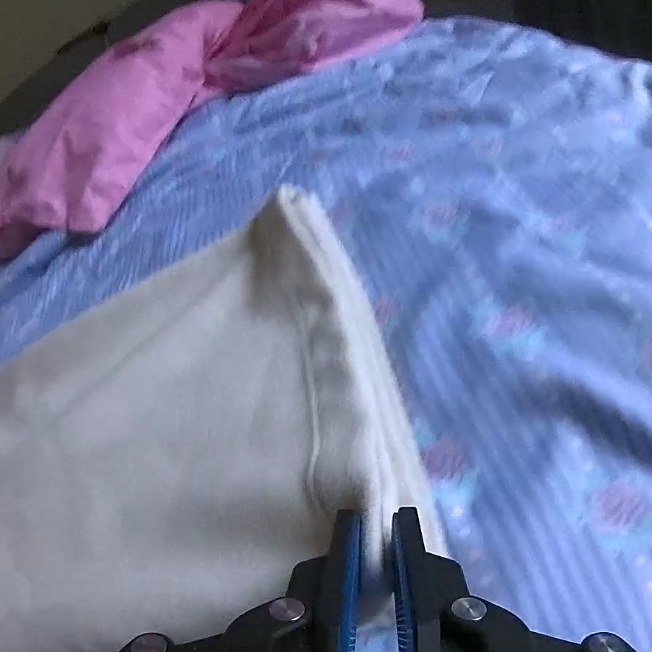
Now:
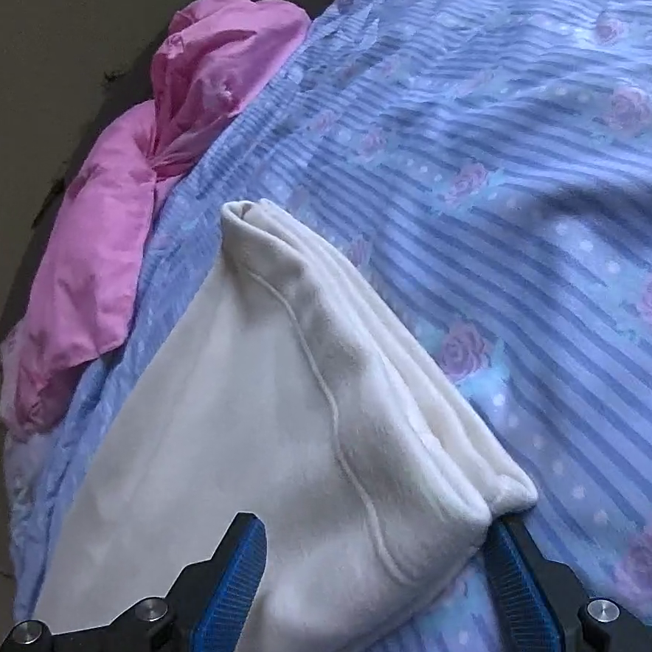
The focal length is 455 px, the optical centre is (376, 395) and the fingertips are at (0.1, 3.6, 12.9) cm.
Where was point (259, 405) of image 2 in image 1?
[237, 402]
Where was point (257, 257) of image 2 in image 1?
[292, 261]
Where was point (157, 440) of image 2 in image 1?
[111, 369]
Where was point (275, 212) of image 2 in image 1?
[321, 218]
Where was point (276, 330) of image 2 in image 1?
[281, 337]
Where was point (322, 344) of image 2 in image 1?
[332, 394]
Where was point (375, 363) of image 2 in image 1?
[372, 433]
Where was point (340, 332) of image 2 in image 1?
[354, 395]
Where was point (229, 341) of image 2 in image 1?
[223, 318]
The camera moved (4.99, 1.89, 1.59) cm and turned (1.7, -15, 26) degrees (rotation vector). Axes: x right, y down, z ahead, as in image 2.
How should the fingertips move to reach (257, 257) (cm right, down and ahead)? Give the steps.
Same point in image 1: (292, 261)
Lens distortion: small
Without the rotation = (292, 261) rotated by (-1.7, 15, -26) degrees = (363, 301)
Shift in x = 363 - 257 = 106 px
Pixels from centre = 363 - 376 = -13 px
Depth = (focal length * move right - pixels from centre * move ahead) / shift = (455 * 4.99 - (-13) * 1.59) / 106 = (2270.45 - (-20.67)) / 106 = 2291.12 / 106 = 21.6 cm
Right of the camera ≈ -6.0 cm
Down from the camera ≈ -7.0 cm
From the fingertips = (right, down, depth) - fingertips = (-6.0, -7.0, 21.6) - (0.1, 3.6, 12.9) = (-6.1, -10.6, 8.7) cm
Between the fingers? no
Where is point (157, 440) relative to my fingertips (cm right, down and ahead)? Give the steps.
Same point in image 1: (111, 369)
Lens distortion: too large to triangulate
Depth by eye ≈ 24.5 cm
Right of the camera ≈ -12.9 cm
Down from the camera ≈ 2.7 cm
From the fingertips = (right, down, depth) - fingertips = (-12.9, 2.7, 24.5) - (0.1, 3.6, 12.9) = (-13.0, -0.9, 11.6) cm
Between the fingers? no
